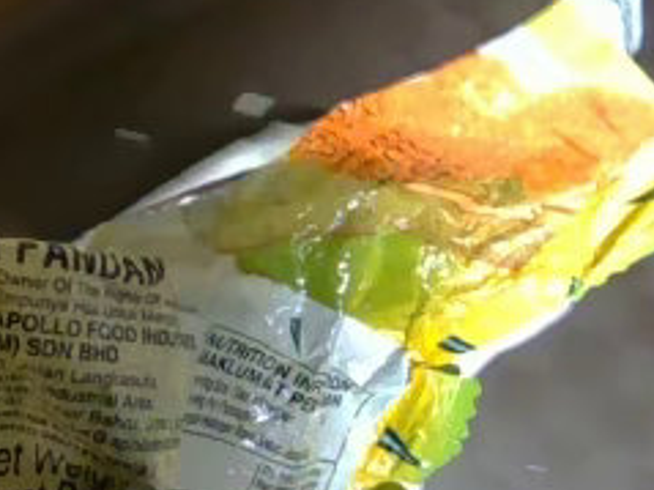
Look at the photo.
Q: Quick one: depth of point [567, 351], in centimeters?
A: around 22.5 cm
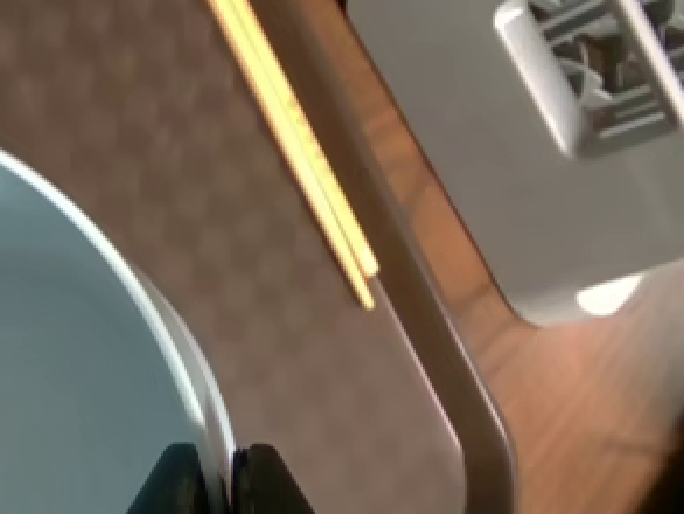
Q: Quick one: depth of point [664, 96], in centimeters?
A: around 26.0 cm
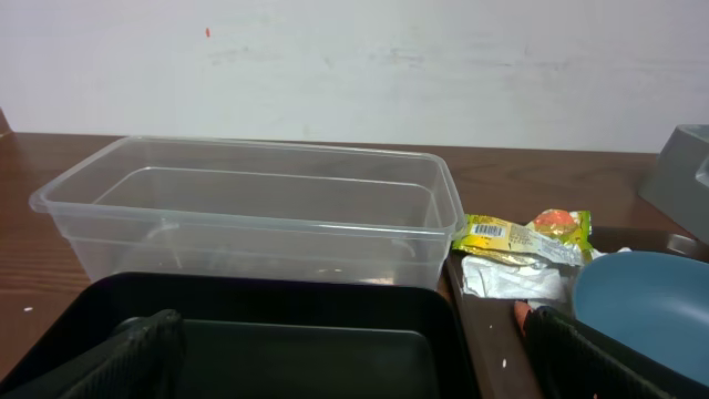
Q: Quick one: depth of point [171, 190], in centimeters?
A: around 38.1 cm
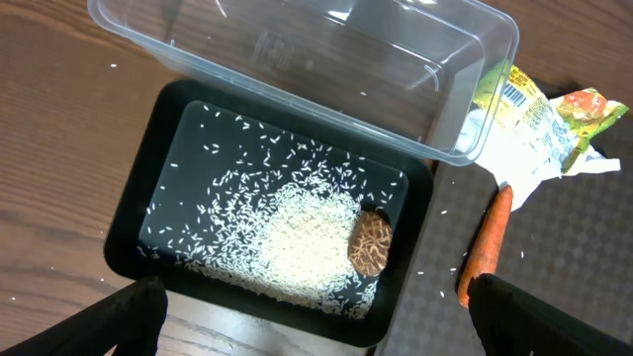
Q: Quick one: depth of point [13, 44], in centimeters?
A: around 31.5 cm
